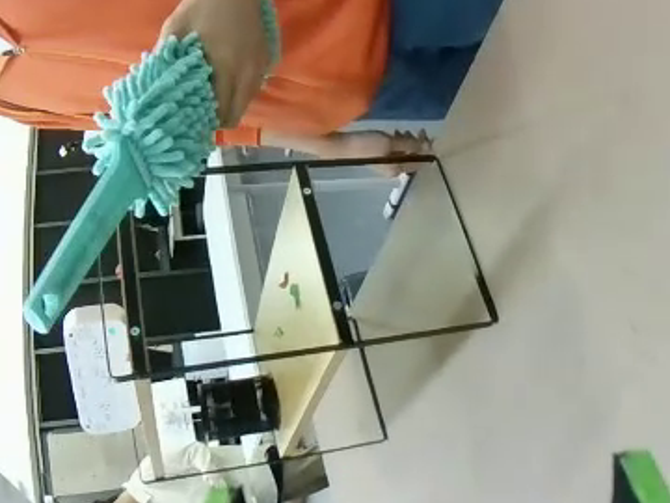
For this image, determine the depth of the spot at <644, 82>. Tell me briefly.
Answer: Around 47.4 centimetres.
How far off is the spot at <637, 308> from whoever took this picture? Tell me briefly.
Answer: Estimated at 49.6 centimetres.
Say the depth of the spot at <326, 92>. Tell me briefly.
Answer: It's about 78.3 centimetres away.
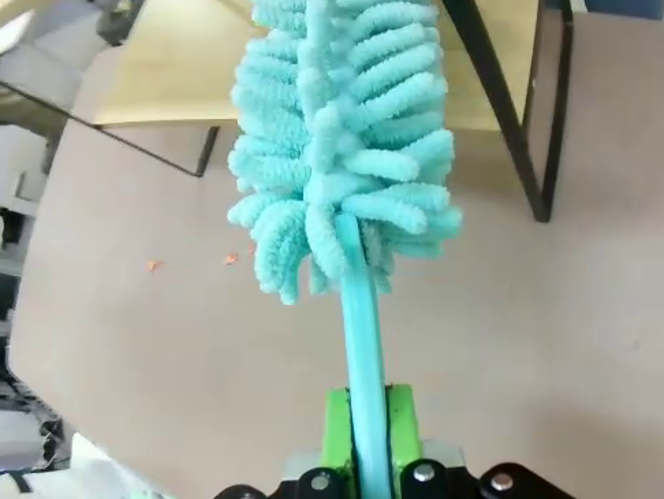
For this image, determine the depth of the spot at <410, 114>. Tell me briefly.
Answer: Around 13.8 centimetres.
How far off is the spot at <473, 192> from whoever took this picture? Tell me briefly.
Answer: Estimated at 41.1 centimetres.
Say the depth of the spot at <297, 384>. Tell me briefly.
Answer: It's about 45.7 centimetres away.
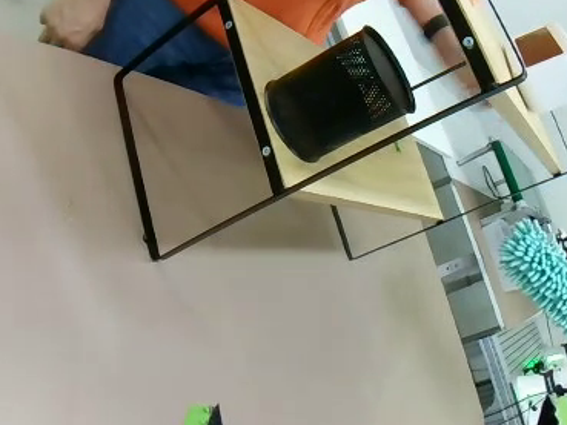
For this image, determine the depth of the spot at <162, 201>. Tell me briefly.
Answer: Around 61.6 centimetres.
How far off is the spot at <33, 347> from whoever took this picture? Tell me briefly.
Answer: Estimated at 39.5 centimetres.
Say the depth of the spot at <49, 411>. Tell me briefly.
Answer: It's about 38.0 centimetres away.
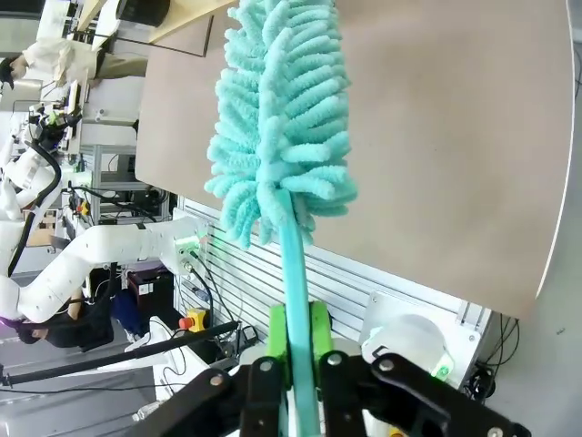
For this image, determine the depth of the spot at <283, 102>. Tell me briefly.
Answer: Around 13.5 centimetres.
How far off is the spot at <377, 293> from whoever took this picture? Tell me briefly.
Answer: Estimated at 60.5 centimetres.
Say the depth of the spot at <358, 49>. Tell me briefly.
Answer: It's about 48.3 centimetres away.
